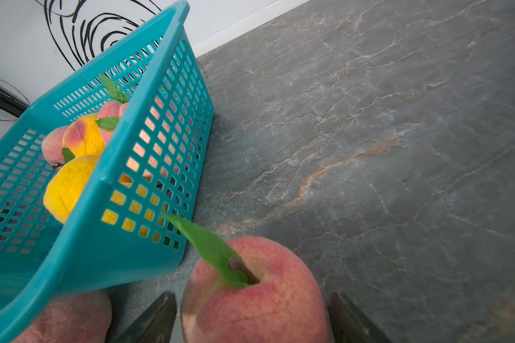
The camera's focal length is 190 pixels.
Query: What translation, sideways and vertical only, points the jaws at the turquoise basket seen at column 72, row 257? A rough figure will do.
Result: left by 0.07 metres, up by 0.02 metres
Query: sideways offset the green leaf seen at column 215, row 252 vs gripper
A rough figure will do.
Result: left by 0.02 metres
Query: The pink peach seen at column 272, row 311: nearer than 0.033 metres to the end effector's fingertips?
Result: yes
